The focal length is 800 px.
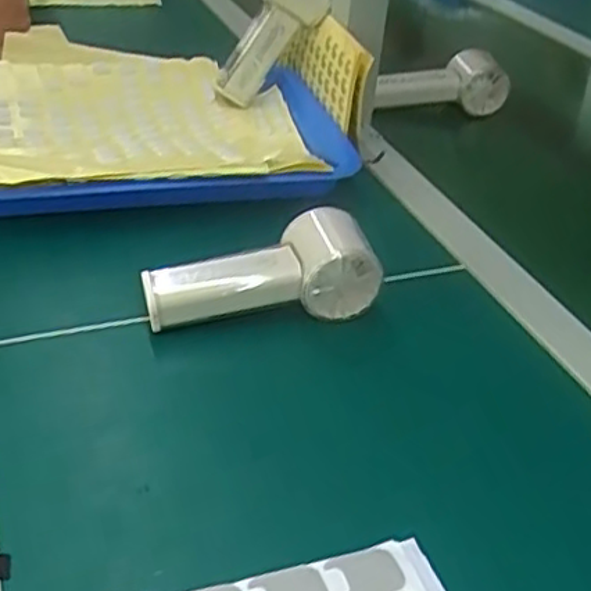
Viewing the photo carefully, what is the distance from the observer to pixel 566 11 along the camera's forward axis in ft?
4.456

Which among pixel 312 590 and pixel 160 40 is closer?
pixel 312 590

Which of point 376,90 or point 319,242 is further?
point 376,90

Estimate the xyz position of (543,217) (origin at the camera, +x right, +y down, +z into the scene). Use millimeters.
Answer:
(370, -117, 1215)

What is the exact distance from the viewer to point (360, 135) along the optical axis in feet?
2.450

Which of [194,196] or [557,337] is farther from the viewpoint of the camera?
[557,337]

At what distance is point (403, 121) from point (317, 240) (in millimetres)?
379

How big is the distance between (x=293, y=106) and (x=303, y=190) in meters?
0.191

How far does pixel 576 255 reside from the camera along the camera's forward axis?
125.3 centimetres

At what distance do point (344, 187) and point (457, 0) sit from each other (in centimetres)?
86.1

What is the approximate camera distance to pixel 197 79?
30.90 inches

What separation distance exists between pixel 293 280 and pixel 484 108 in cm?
42.9

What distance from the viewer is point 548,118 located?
4.507ft

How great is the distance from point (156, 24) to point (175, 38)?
50 millimetres

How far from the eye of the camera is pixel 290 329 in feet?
1.733

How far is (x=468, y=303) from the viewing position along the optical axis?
584 millimetres

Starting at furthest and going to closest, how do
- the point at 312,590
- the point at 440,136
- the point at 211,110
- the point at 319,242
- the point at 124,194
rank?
the point at 440,136
the point at 211,110
the point at 124,194
the point at 319,242
the point at 312,590

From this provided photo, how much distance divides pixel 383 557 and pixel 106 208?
0.355 m

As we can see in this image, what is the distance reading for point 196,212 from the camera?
2.044ft

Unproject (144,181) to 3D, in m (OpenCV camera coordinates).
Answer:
(-0.114, -0.087, 0.603)

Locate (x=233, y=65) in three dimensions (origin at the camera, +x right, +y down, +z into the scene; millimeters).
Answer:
(-60, -224, 777)

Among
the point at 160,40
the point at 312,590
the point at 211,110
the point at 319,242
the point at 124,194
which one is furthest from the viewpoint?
the point at 160,40

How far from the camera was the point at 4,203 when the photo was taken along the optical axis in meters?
0.594
